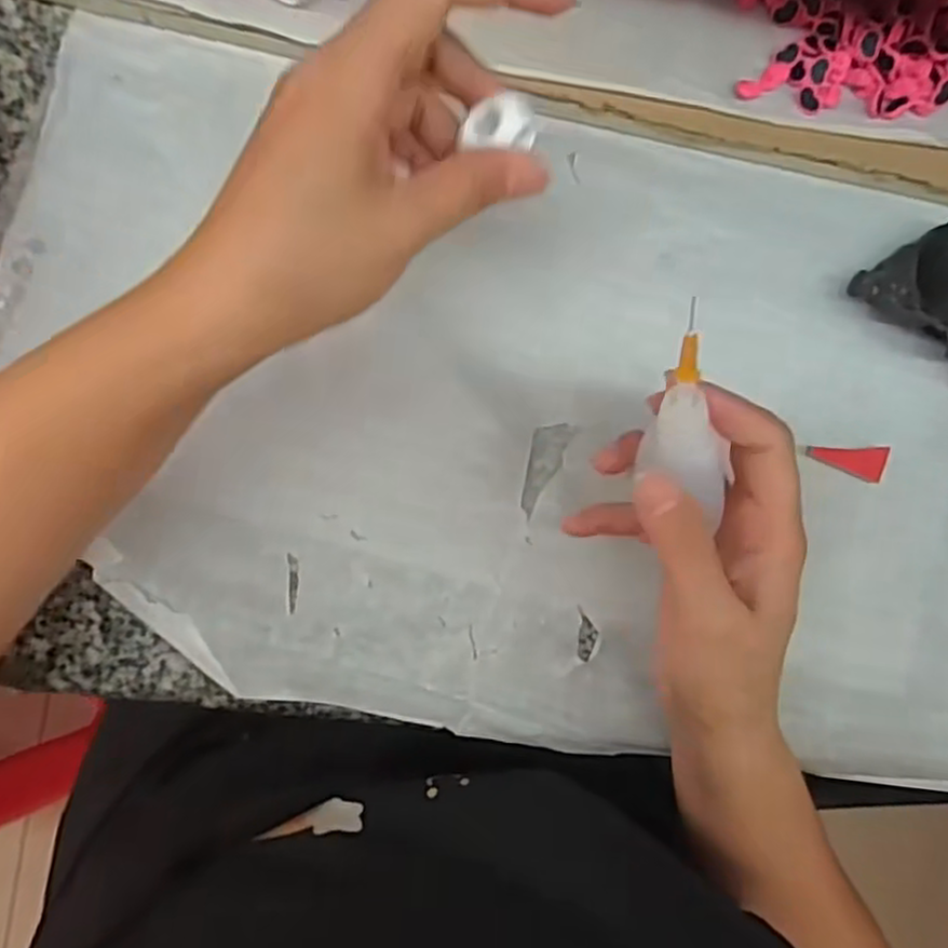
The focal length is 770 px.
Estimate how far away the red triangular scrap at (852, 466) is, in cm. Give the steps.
Endpoints: (803, 453), (890, 453)
Physical span: about 3.7 cm
Span in the image = 890 - 803 = 87 px
Distance = focal length * physical span / span in the image = 770 * 3.7 / 87 = 32.7 cm
